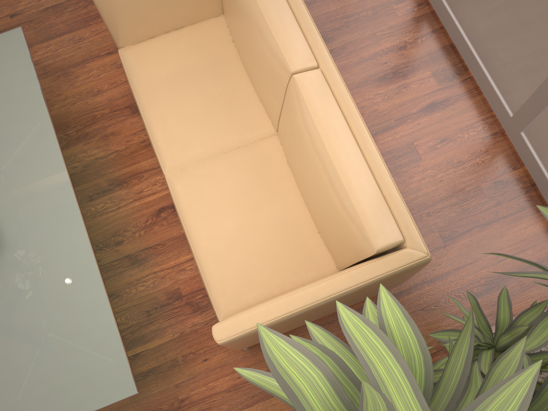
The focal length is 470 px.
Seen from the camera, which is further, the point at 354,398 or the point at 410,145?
the point at 410,145

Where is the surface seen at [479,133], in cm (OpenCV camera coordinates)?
(118, -41, 278)

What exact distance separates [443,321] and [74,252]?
184 cm

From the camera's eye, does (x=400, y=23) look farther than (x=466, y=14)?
Yes

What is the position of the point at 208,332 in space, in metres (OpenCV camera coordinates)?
(-0.34, 0.67, 2.45)

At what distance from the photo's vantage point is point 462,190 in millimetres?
2669

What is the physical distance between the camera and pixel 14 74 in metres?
2.33

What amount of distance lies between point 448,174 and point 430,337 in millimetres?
921

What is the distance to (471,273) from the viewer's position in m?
2.52

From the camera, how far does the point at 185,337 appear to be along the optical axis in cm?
244

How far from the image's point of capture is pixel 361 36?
3012 millimetres

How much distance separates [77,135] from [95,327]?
137 centimetres

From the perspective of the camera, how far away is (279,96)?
84.7 inches

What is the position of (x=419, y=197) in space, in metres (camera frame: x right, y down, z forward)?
(0.81, -0.04, 2.66)

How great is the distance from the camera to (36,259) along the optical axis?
2028 mm

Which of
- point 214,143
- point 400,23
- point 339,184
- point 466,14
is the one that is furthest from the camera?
point 400,23

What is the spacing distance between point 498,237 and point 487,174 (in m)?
0.37

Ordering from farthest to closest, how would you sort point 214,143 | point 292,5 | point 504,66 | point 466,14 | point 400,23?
point 400,23 > point 466,14 > point 504,66 > point 214,143 > point 292,5

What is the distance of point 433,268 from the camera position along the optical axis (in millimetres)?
2529

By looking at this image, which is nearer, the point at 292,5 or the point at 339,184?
the point at 339,184

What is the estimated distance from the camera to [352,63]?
9.69ft

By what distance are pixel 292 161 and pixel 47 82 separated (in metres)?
1.76

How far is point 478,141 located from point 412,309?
105 centimetres
